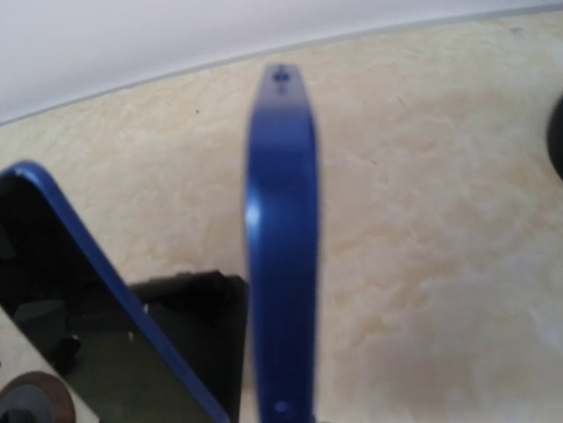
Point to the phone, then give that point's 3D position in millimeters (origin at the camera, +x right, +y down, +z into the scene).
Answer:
[53,292], at (-87, 31, 162)

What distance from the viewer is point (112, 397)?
192 millimetres

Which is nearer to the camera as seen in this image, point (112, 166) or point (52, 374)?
point (52, 374)

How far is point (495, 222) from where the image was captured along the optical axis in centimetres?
24.6

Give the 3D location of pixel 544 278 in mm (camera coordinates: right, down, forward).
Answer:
(143, 35, 218)

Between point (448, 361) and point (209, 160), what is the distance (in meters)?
0.234

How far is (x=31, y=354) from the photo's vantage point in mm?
314

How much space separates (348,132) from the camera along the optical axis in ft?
1.060

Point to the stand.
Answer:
(198,338)

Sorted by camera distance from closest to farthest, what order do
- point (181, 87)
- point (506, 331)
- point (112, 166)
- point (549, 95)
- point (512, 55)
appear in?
point (506, 331)
point (549, 95)
point (512, 55)
point (112, 166)
point (181, 87)

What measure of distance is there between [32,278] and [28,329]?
35mm

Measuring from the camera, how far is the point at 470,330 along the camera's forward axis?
8.61 inches

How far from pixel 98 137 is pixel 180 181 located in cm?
14.7

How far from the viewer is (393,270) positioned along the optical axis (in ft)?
0.831

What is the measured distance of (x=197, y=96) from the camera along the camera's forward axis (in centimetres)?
41.6

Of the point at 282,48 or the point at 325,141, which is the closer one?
the point at 325,141

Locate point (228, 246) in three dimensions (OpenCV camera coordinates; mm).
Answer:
(-33, 23, 305)

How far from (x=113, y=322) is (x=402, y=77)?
27.8cm

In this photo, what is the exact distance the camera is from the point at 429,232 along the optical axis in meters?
0.258
